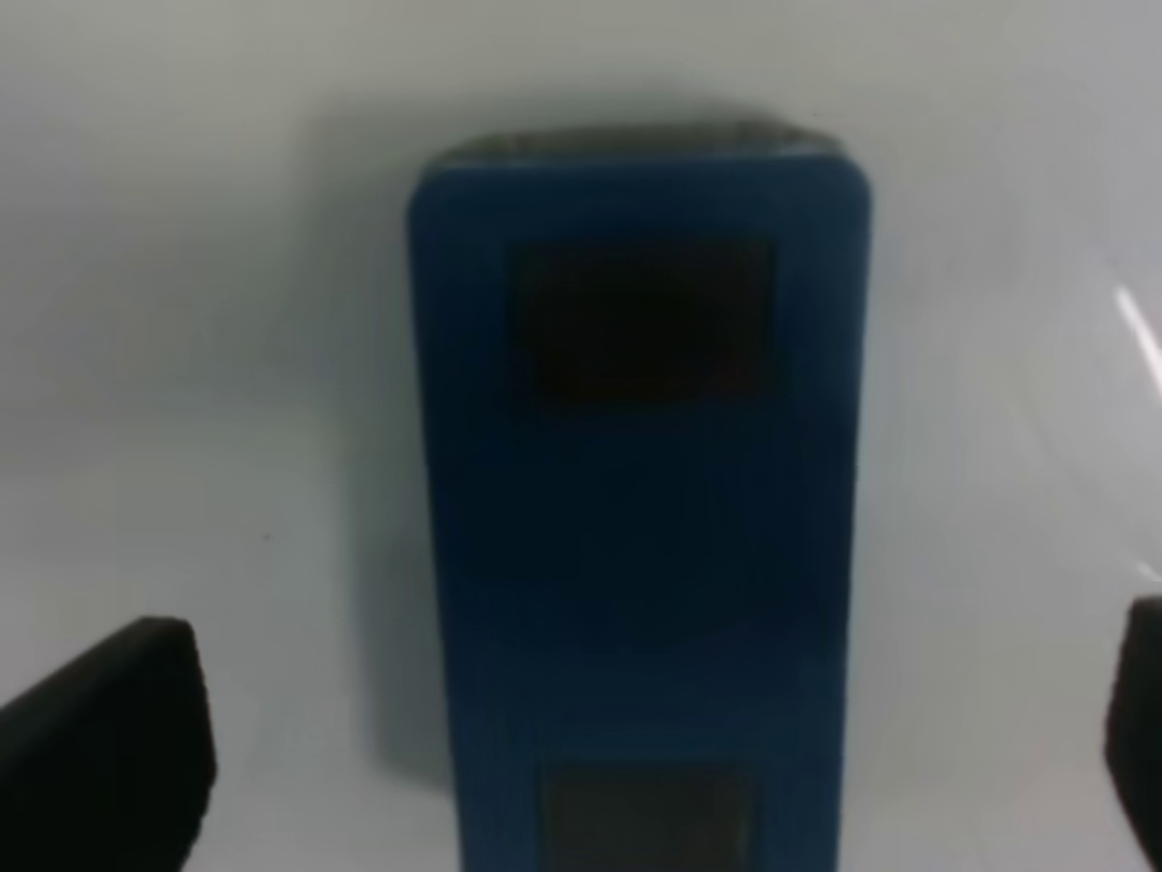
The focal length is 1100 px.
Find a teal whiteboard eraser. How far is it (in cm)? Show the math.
Pixel: (636, 527)
Edge pixels: (429, 495), (854, 495)
Size in pixels = 854 − 429 = 425 px
Real size ≈ 4.7 cm
Distance from the camera = focal length × real size / size in pixels = 1100 × 4.7 / 425 = 12.2 cm
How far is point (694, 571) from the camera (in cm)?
12.4
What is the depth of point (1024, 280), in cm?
14.3
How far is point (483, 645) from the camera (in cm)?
12.8
